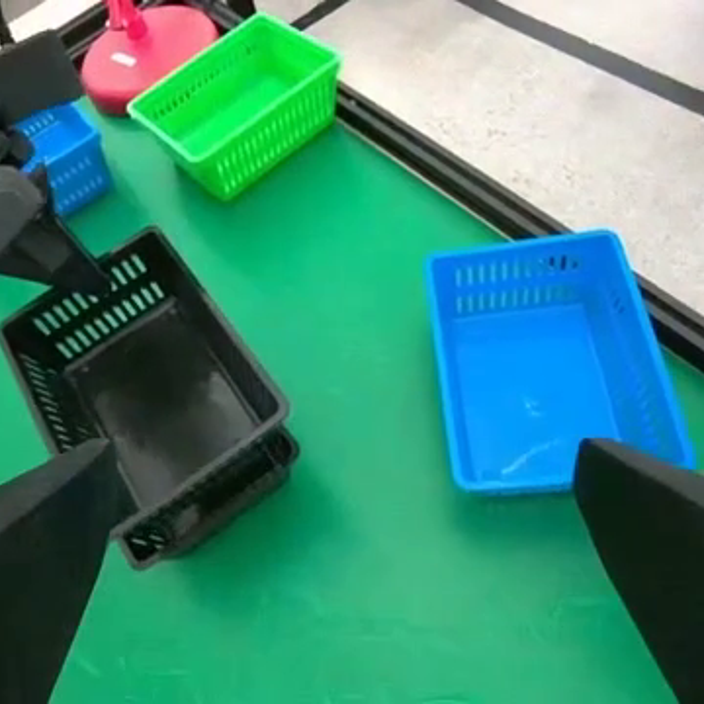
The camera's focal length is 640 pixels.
**Question:** How far is the blue basket located at (552, 378) in front of your fingers, counting only the gripper's forward direction?
(a) 0.143m (b) 0.269m (c) 0.076m
**Answer:** b

**Question:** wrist view, fingers at the green basket located at (231, 143), up or down?
(a) up (b) down
**Answer:** a

**Question:** Would the gripper have to move left or right to meet the black basket located at (139, 374)?
(a) right (b) left
**Answer:** b

**Question:** How far is the blue basket located at (552, 378) displaced sideways from the gripper fingers?
(a) 0.156m right (b) 0.156m left
**Answer:** a

